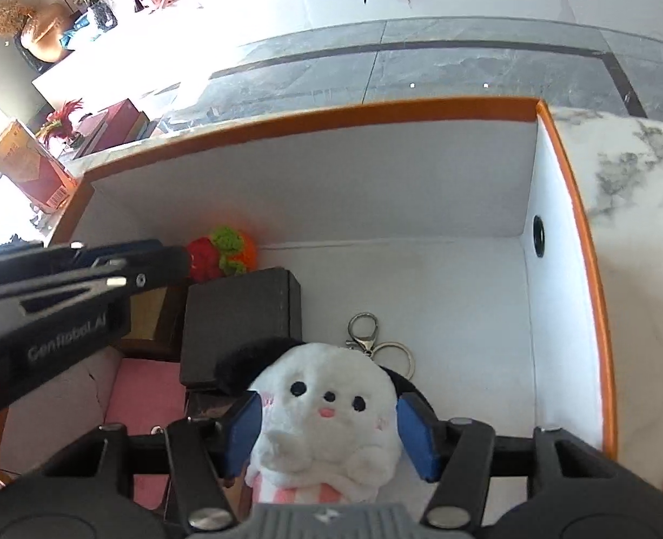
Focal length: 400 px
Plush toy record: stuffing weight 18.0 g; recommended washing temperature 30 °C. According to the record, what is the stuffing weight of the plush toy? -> The stuffing weight of the plush toy is 18.0 g.
How far does the camera sit from the spot @ [224, 257] in inches? Format: JSON -> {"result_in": 10}
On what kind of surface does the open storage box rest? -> The open box rests on a white, marble-patterned surface with grey veining.
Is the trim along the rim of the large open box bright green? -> No, the trim is orange-brown.
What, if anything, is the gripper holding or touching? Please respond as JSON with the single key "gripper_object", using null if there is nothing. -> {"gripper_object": "white plush dog with black ears"}
what depth is the white plush dog keychain @ [327, 417] at
Report lengths in inches. Format: JSON -> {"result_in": 6}
How far away does the black box @ [240, 330] sit from the point where this was shot in inches? Format: JSON -> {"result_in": 9}
How far is the red carton @ [35, 168] from me, looking through this camera in inches? Format: JSON -> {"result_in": 16}
